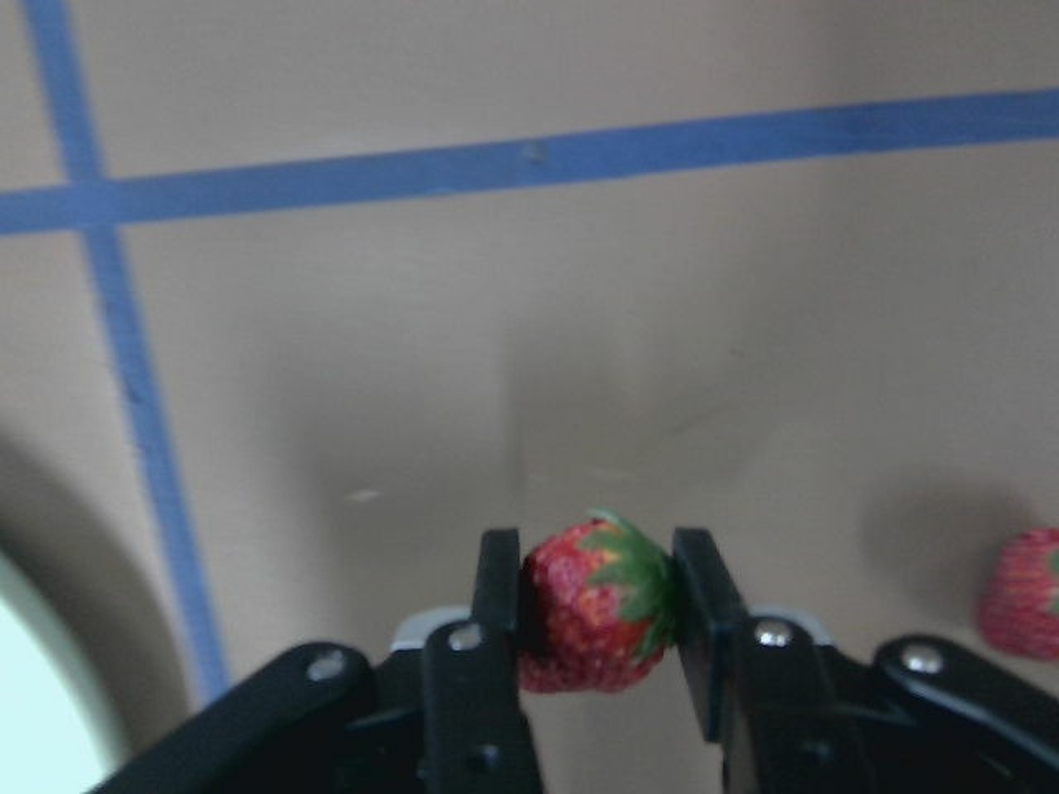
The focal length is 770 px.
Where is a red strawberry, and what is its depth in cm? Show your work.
Location: (591, 604)
Edge pixels: (597, 518), (597, 690)
Span in the image = 690 - 518 = 172 px
Real span ≈ 3.1 cm
Distance from the camera = focal length * real span / span in the image = 770 * 3.1 / 172 = 13.9 cm
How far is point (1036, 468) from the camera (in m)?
0.18
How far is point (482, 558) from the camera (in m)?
0.14
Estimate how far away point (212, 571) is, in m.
0.20
